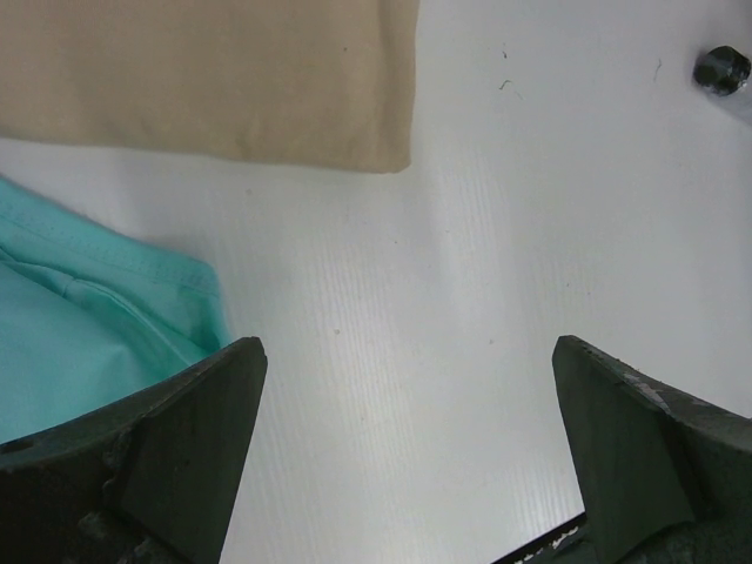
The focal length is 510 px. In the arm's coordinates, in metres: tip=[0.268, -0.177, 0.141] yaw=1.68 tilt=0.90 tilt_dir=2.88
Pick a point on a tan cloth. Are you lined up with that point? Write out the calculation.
Tan cloth: at (269, 81)
Spot straight below the gripper: (306, 305)
Offset right in the picture ≈ -0.019 m
Offset up in the picture ≈ 0.107 m
Picture right, in the arm's axes = (cos(yaw), sin(yaw)) = (cos(1.68), sin(1.68)) = (-0.109, 0.994)
Picture up, in the arm's axes = (-sin(yaw), cos(yaw)) = (-0.994, -0.109)
Move = offset right · picture right + offset up · picture up = -0.019 · (-0.109, 0.994) + 0.107 · (-0.994, -0.109) = (-0.104, -0.031) m
Goal = tip + move = (0.268, -0.177) + (-0.104, -0.031) = (0.164, -0.208) m
Distance to move = √((-0.104)² + (-0.031)²) = 0.109 m
Lined up (within 0.02 m)? 0.109 ≥ 0.02, so no
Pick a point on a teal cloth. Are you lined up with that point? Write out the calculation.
Teal cloth: at (65, 314)
Spot straight below the gripper: (306, 305)
Offset right in the picture ≈ -0.103 m
Offset up in the picture ≈ 0.003 m
Picture right, in the arm's axes = (cos(yaw), sin(yaw)) = (cos(1.68), sin(1.68)) = (-0.109, 0.994)
Picture up, in the arm's axes = (-sin(yaw), cos(yaw)) = (-0.994, -0.109)
Move = offset right · picture right + offset up · picture up = -0.103 · (-0.109, 0.994) + 0.003 · (-0.994, -0.109) = (0.008, -0.103) m
Goal = tip + move = (0.268, -0.177) + (0.008, -0.103) = (0.276, -0.280) m
Distance to move = √(0.008² + (-0.103)²) = 0.103 m
Lined up (within 0.02 m)? 0.103 ≥ 0.02, so no
